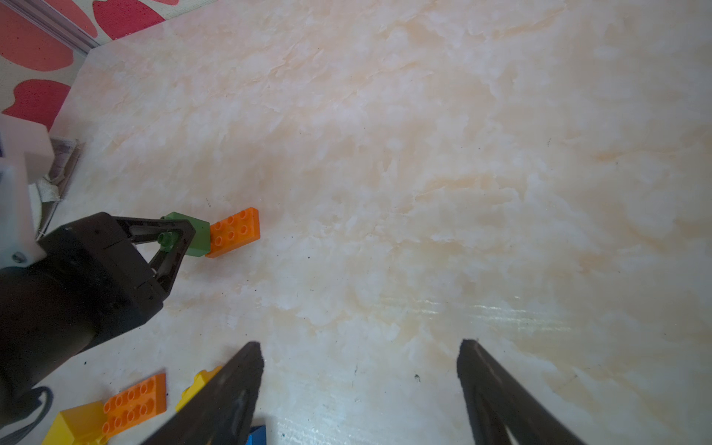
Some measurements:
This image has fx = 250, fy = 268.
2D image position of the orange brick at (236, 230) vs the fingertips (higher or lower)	higher
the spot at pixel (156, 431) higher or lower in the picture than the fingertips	lower
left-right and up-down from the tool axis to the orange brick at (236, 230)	left: 12.7 centimetres, down: 4.0 centimetres
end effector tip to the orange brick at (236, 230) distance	20.7 centimetres
